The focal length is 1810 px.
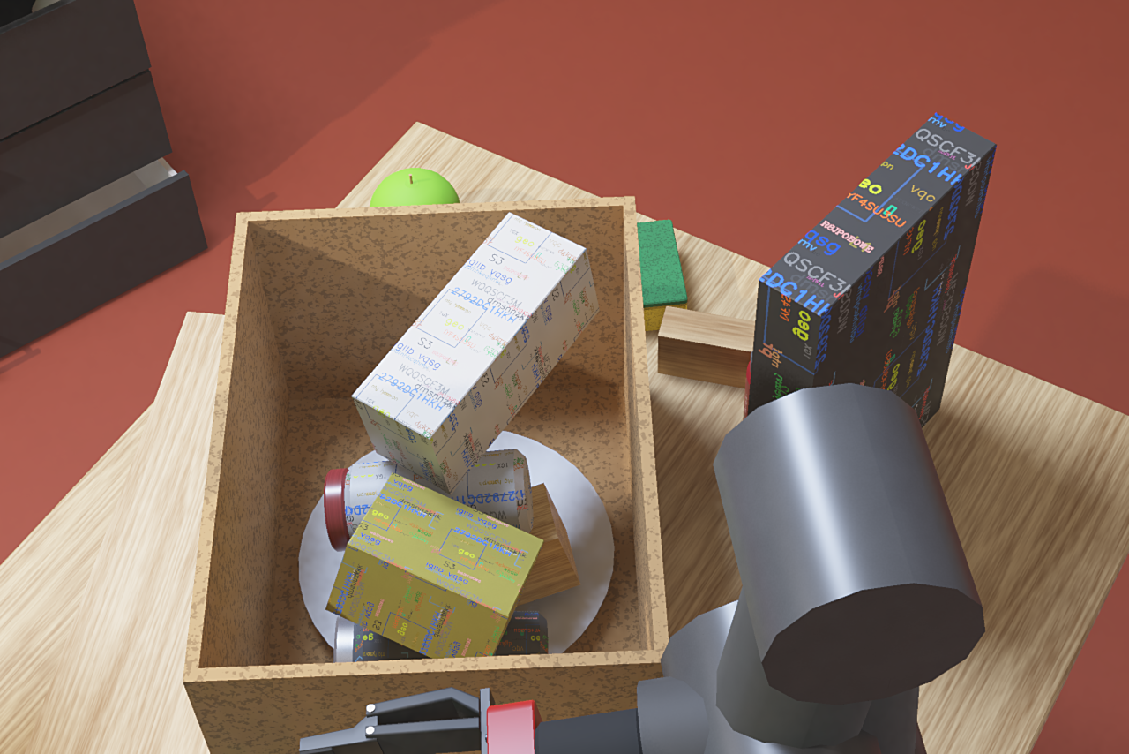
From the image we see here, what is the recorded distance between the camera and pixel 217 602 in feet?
3.89

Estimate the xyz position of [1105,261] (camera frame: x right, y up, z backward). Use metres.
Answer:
(0.767, 0.163, -2.565)

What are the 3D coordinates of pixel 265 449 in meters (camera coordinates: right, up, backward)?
(-0.230, -0.056, -1.397)

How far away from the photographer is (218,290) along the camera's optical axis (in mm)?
2577

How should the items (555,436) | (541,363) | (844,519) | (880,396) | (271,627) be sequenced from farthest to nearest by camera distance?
(555,436), (271,627), (541,363), (880,396), (844,519)

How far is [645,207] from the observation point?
265.6 cm

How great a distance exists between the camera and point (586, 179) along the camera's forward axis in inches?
106.16

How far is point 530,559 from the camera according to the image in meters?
1.22

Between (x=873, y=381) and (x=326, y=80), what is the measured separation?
1700 millimetres

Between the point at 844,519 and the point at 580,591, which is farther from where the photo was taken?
the point at 580,591

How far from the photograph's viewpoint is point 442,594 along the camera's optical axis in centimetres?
117.8

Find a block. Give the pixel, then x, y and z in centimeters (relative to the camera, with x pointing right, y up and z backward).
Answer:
(705, 346), at (11.6, 2.5, -149.8)

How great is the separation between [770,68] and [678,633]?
6.433ft

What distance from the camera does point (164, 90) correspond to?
2847 millimetres

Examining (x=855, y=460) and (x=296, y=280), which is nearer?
(x=855, y=460)

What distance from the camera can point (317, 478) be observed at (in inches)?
58.06

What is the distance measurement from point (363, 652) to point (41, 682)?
28.3 cm

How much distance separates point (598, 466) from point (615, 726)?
50.5cm
